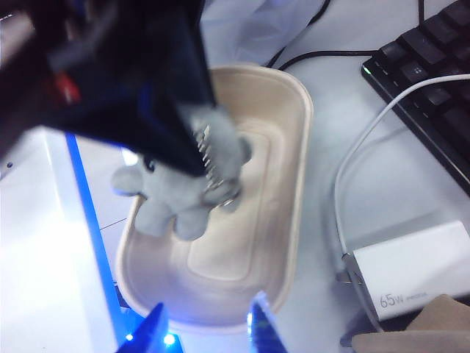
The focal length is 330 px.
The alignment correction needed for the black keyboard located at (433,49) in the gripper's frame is 15.1 cm to the right and 3.1 cm up.
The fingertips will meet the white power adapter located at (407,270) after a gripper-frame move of 10.8 cm to the right, 7.1 cm down and 8.1 cm forward.
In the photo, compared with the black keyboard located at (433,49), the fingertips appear lower.
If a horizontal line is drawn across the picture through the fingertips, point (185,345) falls below it.
